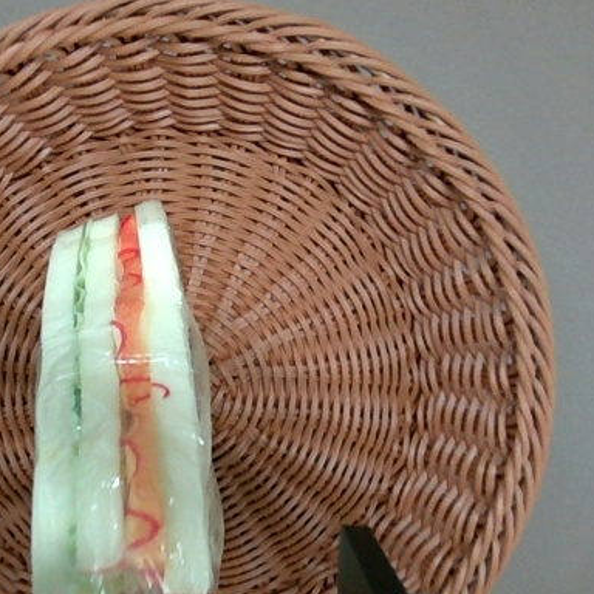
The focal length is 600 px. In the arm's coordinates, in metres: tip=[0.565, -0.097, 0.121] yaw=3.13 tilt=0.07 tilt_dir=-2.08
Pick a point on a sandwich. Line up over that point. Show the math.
Sandwich: pixel (124, 429)
Spot straight below the gripper: (166, 534)
Error right in the picture ≈ -0.012 m
Error up in the picture ≈ 0.026 m
Picture right, in the arm's axes = (cos(yaw), sin(yaw)) = (cos(3.13), sin(3.13)) = (-1.000, 0.012)
Picture up, in the arm's axes = (-sin(yaw), cos(yaw)) = (-0.012, -1.000)
Move = error right * picture right + error up * picture up = -0.012 * (-1.000, 0.012) + 0.026 * (-0.012, -1.000) = (0.012, -0.026) m
Goal = tip + move = (0.565, -0.097) + (0.012, -0.026) = (0.577, -0.123) m
Distance to move = sqrt(0.012^2 + (-0.026)^2) = 0.029 m
Lined up to begin with (within 0.02 m)? 0.029 >= 0.02, so no
